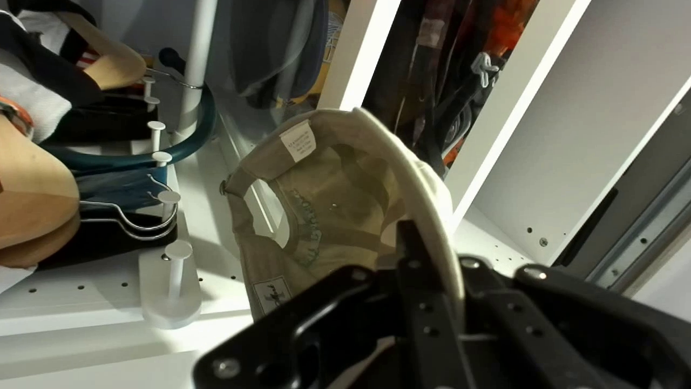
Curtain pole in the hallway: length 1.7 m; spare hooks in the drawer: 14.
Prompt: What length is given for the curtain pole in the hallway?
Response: 1.7 m

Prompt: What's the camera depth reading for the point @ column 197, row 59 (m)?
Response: approx. 0.515 m

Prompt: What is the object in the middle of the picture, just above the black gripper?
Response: It is a beige baseball cap, seen from the inside.

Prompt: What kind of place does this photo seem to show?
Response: Inside a white wardrobe or closet

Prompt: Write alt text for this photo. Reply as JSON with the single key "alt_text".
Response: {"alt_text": "A black gripper holds a beige cap by its brim, with wooden hangers on the left and white shelving panels behind."}

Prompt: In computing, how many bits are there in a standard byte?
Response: Eight bits

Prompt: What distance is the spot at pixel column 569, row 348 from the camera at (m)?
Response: approx. 0.080 m

